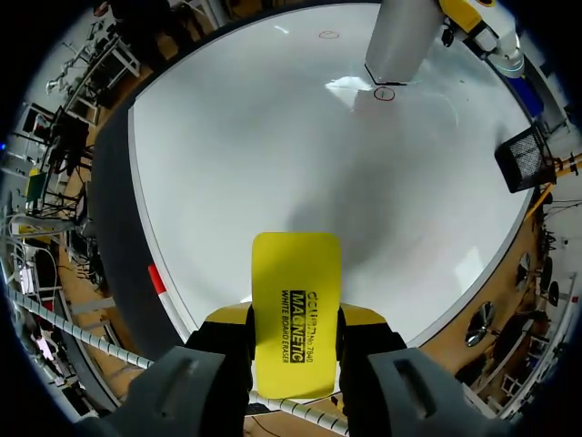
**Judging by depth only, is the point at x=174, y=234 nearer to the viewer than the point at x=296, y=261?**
No.

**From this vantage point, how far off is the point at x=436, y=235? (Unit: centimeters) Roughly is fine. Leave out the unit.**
16

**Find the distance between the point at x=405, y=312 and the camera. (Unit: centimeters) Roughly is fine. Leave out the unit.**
16

